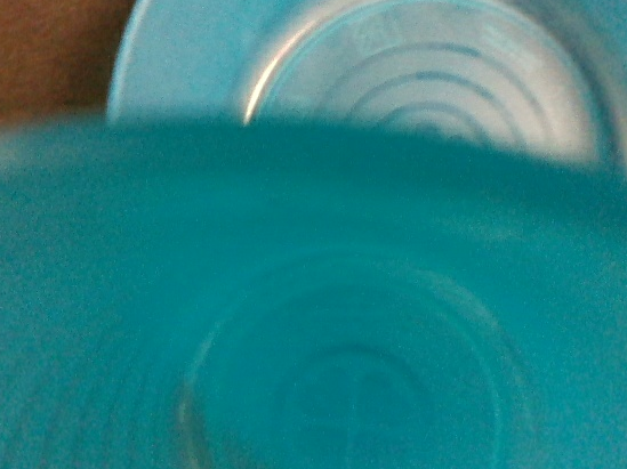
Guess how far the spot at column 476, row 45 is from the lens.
The camera is 0.156 m from the spot at column 476, row 45.

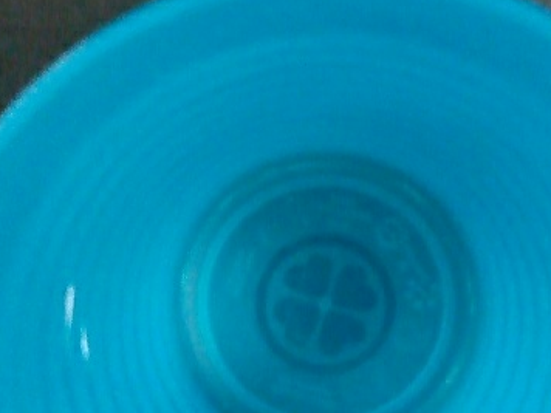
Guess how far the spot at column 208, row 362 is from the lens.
The camera is 0.161 m from the spot at column 208, row 362.

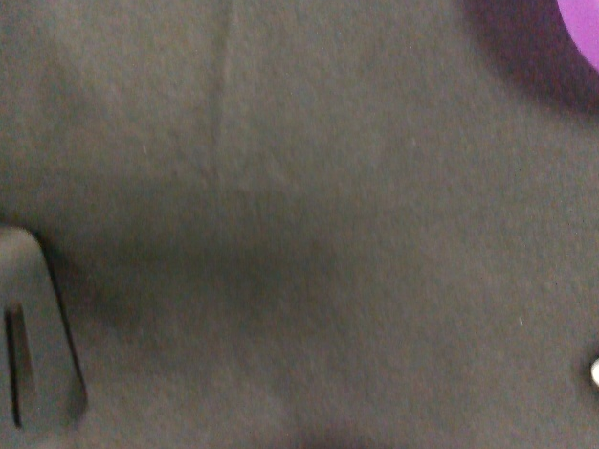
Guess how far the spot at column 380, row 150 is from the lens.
The camera is 0.220 m from the spot at column 380, row 150.

